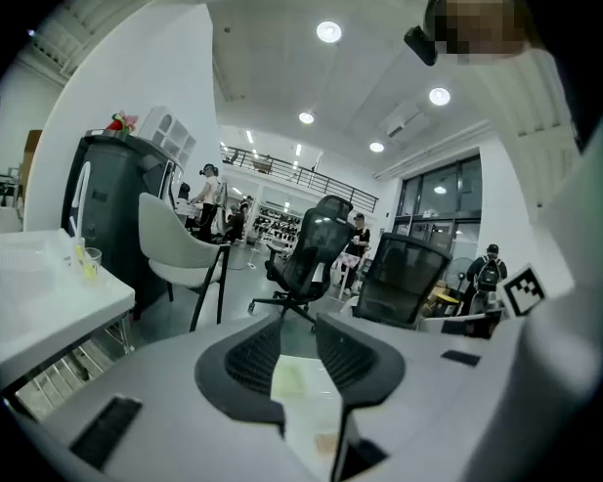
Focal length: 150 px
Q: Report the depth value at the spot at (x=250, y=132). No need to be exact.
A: Around 207 in.
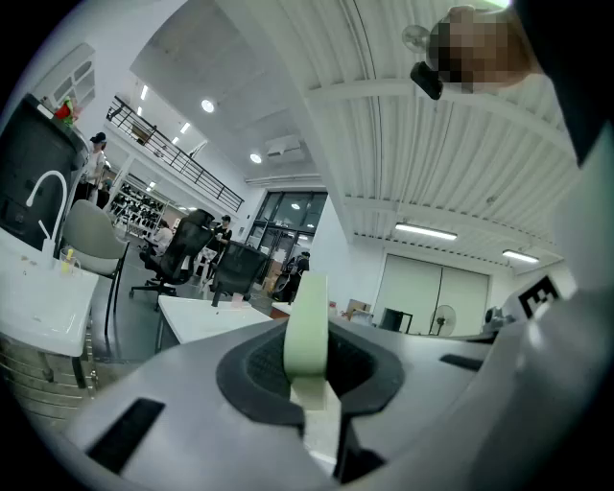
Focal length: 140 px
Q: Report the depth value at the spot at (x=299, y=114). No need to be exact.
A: Around 47 in.
